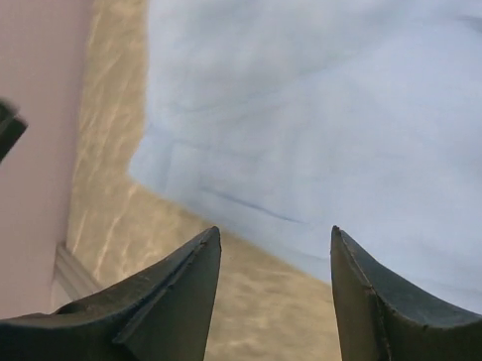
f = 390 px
[request] Is the cloth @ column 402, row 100 rightward of where the gripper currently is? Write 1 for yes and 0 for no.
[reply] 1
[request] The cloth — how far ahead of the fingertips along the approach axis?
[reply] 141 millimetres
